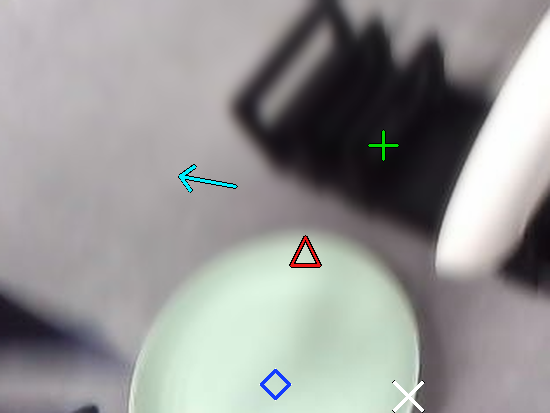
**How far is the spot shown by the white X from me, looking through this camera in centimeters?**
I'd say 45.5 cm.

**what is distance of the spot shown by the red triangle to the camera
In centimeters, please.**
About 54.1 cm.

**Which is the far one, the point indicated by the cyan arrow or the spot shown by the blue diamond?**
Probably the point indicated by the cyan arrow.

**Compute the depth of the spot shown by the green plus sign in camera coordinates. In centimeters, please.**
About 53.8 cm.

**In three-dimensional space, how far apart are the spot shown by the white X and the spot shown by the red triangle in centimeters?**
It comes to 13.2 cm.

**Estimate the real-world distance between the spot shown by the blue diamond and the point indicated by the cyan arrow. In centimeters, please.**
Close to 20.9 cm.

